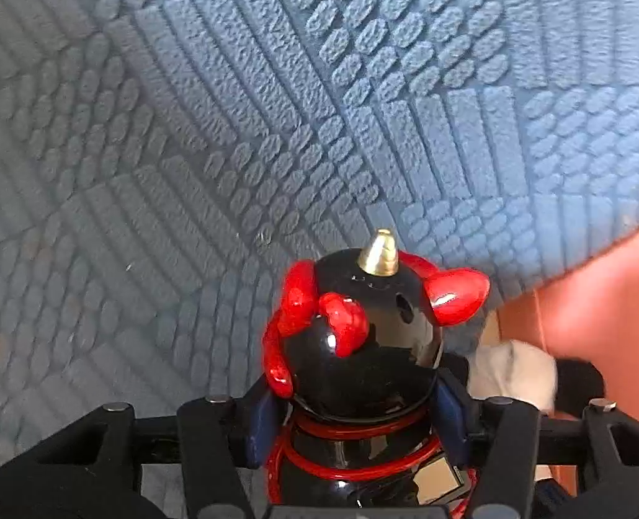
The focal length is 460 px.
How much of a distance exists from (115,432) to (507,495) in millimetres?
74

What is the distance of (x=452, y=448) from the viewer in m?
0.10

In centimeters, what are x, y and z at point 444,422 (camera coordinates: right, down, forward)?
(3.0, 4.0, 10.6)

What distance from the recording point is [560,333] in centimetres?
21.9

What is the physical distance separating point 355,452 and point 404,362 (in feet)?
0.10

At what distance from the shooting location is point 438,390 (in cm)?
11.4

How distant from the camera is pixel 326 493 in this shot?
4.59 inches

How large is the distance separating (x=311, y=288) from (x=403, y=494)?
0.208ft

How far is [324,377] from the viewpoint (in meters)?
0.10

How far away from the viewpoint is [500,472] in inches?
2.69

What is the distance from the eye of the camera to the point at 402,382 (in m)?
0.11

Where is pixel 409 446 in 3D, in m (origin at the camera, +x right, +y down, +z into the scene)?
(0.023, 0.050, 0.116)

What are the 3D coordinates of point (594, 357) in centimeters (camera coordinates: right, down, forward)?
(13.6, 4.8, 19.9)

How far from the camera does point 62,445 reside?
0.259ft

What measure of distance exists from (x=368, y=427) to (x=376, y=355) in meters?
0.02

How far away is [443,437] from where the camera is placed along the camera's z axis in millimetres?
106
